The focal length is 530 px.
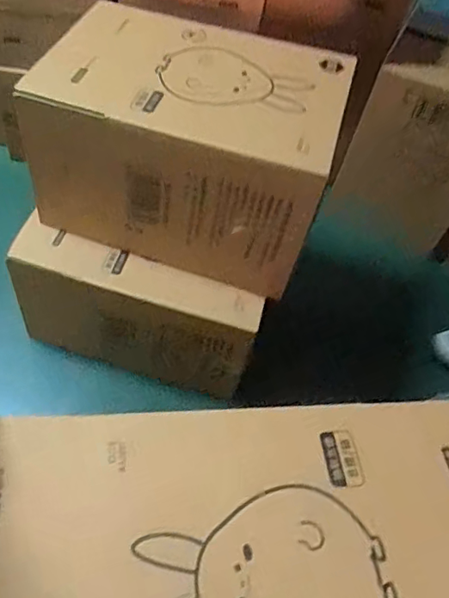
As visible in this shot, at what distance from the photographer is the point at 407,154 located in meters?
1.39

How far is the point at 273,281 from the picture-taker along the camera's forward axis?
981mm

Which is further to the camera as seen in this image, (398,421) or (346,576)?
(398,421)

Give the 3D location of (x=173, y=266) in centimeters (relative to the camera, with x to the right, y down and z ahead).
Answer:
(-10.3, -6.6, 103.8)

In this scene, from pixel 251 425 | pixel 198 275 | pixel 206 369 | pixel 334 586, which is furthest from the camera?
pixel 206 369

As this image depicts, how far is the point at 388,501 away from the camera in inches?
25.82

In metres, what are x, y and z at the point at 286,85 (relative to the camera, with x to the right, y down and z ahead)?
(0.103, -0.365, 0.889)

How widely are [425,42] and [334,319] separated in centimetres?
84.6

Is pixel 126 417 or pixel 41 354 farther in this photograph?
pixel 41 354

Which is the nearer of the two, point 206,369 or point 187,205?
point 187,205

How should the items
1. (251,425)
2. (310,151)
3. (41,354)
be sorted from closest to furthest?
1. (251,425)
2. (310,151)
3. (41,354)

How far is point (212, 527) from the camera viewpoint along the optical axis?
602 mm

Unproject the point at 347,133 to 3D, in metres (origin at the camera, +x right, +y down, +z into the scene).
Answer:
(0.312, -0.428, 1.374)

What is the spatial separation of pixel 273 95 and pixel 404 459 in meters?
0.57

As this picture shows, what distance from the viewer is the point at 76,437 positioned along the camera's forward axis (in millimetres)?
611

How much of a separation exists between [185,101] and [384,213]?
0.86 meters

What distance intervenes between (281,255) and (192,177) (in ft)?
0.68

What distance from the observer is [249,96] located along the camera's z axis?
34.19 inches

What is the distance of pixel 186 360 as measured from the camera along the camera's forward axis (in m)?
1.20

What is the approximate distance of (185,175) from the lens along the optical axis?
2.847 feet

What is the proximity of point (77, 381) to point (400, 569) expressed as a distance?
92.4 cm

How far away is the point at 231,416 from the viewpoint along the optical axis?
664 mm

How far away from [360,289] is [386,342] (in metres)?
0.17
